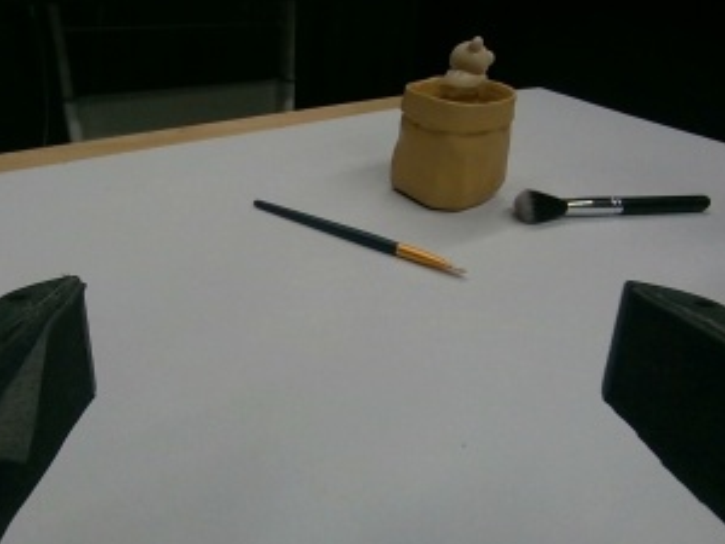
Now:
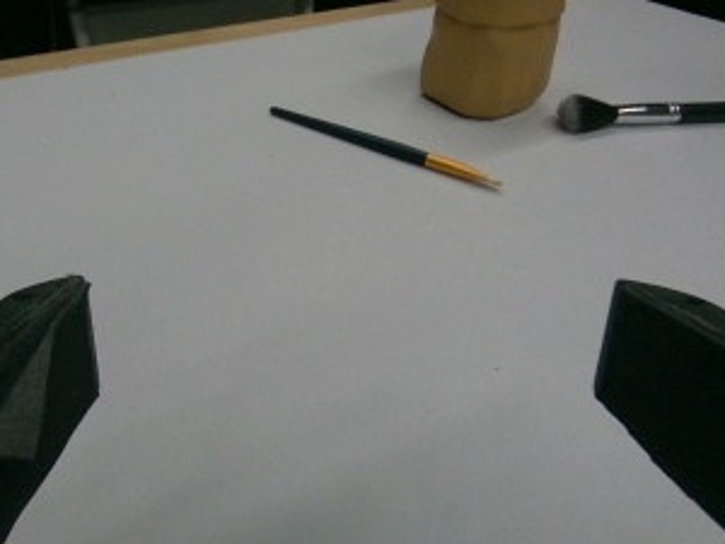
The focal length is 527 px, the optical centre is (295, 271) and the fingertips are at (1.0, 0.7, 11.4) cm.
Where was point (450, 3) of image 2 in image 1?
[414, 113]
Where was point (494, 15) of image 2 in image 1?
[452, 124]
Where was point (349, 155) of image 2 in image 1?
[326, 245]
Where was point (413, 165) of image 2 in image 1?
[385, 254]
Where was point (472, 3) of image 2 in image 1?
[433, 114]
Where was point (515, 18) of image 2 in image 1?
[471, 126]
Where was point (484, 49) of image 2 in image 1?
[445, 151]
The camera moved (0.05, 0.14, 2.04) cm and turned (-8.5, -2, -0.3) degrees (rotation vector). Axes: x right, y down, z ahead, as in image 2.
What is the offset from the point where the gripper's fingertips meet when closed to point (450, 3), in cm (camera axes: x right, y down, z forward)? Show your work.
In image 1: (414, 113)
Lens distortion: small
Corrected for the turn = (414, 113) rotated by (8.5, 2, 0.3) degrees = (442, 22)
Disparity in y = 22 - 3 = 19 px
Pixels from centre = 22 - 271 = -249 px
Depth = (focal length * move down - pixels from centre * move ahead) / disparity = (527 * 0.14 - (-249) * 2.04) / 19 = (73.78 - (-507.96)) / 19 = 581.74 / 19 = 30.6 cm
Right of the camera: about 9.1 cm
Down from the camera: about -15.7 cm
Offset = (right, down, depth) - fingertips = (9.1, -15.7, 30.6) - (1.0, 0.7, 11.4) = (8.1, -16.4, 19.2) cm
Between the fingers? no
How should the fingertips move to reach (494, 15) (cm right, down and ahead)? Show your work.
In image 1: (452, 124)
Lens distortion: small
Corrected for the turn = (452, 124) rotated by (8.5, 2, 0.3) degrees = (483, 34)
Disparity in y = 34 - 15 = 19 px
Pixels from centre = 34 - 271 = -237 px
Depth = (focal length * move down - pixels from centre * move ahead) / disparity = (527 * 0.14 - (-237) * 2.04) / 19 = (73.78 - (-483.48)) / 19 = 557.26 / 19 = 29.3 cm
Right of the camera: about 11.1 cm
Down from the camera: about -14.4 cm
Offset = (right, down, depth) - fingertips = (11.1, -14.4, 29.3) - (1.0, 0.7, 11.4) = (10.1, -15.1, 17.9) cm
Between the fingers? no
